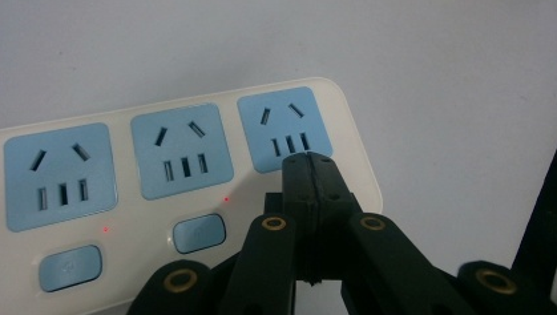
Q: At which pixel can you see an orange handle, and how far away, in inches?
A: No orange handle in this image.
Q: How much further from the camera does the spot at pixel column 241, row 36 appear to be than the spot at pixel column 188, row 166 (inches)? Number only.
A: 2.2
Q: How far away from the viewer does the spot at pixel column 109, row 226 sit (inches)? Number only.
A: 3.9
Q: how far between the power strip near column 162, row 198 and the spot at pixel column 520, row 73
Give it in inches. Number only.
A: 9.2
